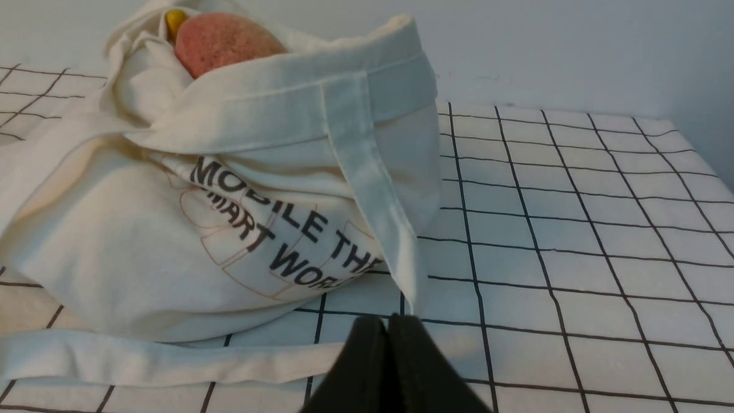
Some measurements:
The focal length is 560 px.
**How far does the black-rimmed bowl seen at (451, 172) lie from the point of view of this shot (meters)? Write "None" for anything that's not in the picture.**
None

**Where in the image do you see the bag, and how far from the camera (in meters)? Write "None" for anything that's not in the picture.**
(148, 239), 0.231 m

